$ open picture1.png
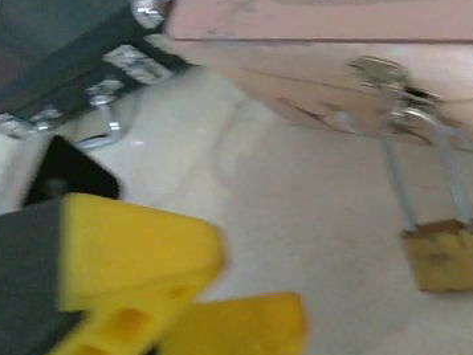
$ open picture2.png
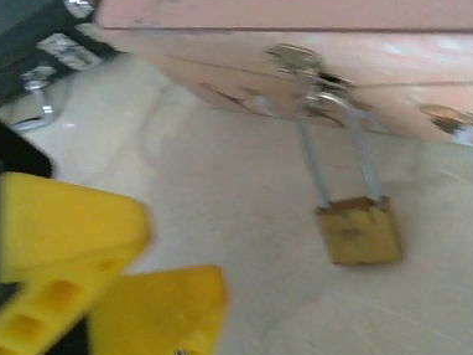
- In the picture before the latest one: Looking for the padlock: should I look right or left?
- Right
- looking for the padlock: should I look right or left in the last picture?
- Right
